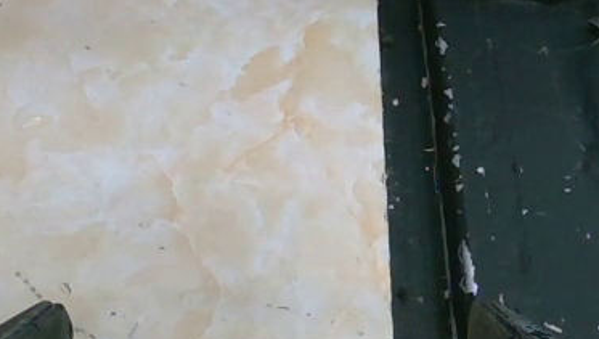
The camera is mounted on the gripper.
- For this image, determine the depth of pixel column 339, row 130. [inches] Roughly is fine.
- 9 inches
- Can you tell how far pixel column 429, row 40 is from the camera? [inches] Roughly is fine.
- 11 inches
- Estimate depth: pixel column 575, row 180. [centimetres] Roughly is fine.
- 23 centimetres
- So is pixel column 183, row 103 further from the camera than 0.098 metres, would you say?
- yep
